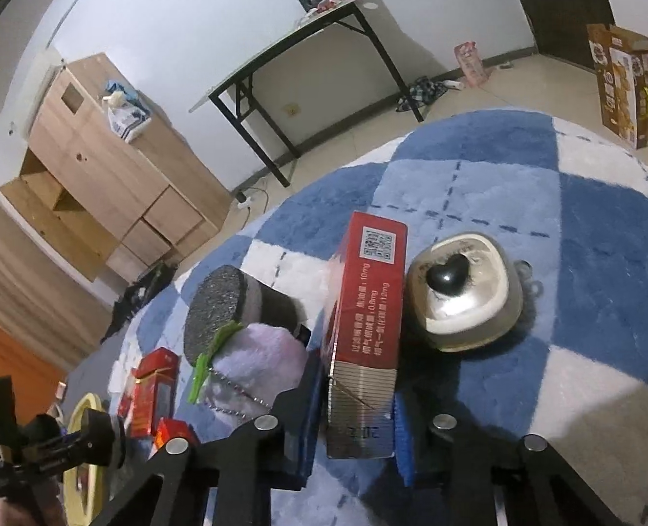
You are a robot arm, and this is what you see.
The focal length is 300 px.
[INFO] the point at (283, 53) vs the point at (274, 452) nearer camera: the point at (274, 452)
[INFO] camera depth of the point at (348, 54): 1.41 metres
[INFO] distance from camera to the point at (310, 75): 1.51 metres
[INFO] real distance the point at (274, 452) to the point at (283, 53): 1.84 metres
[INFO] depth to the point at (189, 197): 1.66 metres
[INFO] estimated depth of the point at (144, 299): 1.59 metres
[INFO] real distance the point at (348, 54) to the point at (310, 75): 0.25 metres
